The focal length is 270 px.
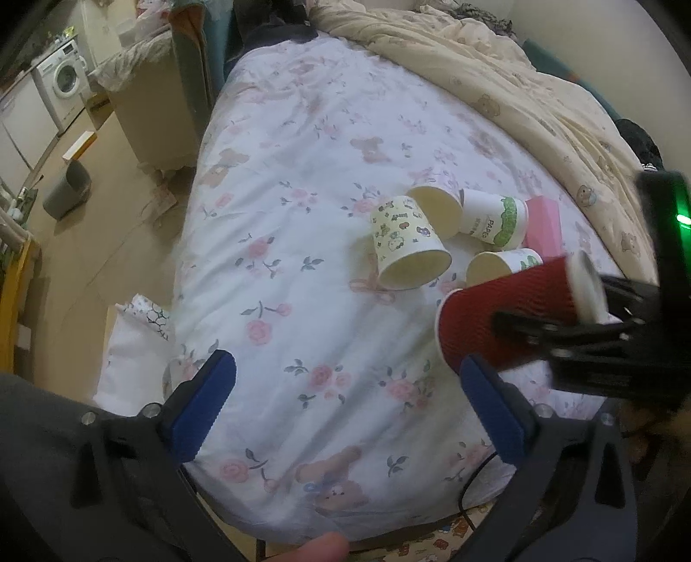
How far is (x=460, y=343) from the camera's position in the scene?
18.5cm

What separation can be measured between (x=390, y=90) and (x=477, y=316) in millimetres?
470

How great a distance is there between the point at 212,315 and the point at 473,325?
19.9 cm

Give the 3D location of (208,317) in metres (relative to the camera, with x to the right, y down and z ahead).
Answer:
(-0.110, 0.031, 0.189)

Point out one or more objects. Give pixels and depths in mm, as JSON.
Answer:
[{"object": "red cup", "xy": [475, 321], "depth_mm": 175}, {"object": "cream quilt", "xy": [497, 78], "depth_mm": 419}, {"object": "bed", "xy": [302, 268], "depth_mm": 243}]

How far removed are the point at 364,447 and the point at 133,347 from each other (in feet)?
1.893

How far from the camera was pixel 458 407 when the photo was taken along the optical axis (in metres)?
0.207

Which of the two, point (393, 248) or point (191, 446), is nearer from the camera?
point (191, 446)

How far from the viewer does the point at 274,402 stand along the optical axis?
0.575 feet

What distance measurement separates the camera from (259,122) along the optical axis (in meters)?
0.310

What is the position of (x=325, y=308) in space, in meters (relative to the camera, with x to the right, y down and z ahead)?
(-0.018, 0.027, 0.229)

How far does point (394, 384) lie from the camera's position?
0.209 metres

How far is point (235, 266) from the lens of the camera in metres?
0.219

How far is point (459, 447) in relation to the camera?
184mm

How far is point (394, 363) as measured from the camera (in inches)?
8.60

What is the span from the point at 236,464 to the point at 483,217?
324 millimetres

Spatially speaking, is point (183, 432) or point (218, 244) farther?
point (218, 244)
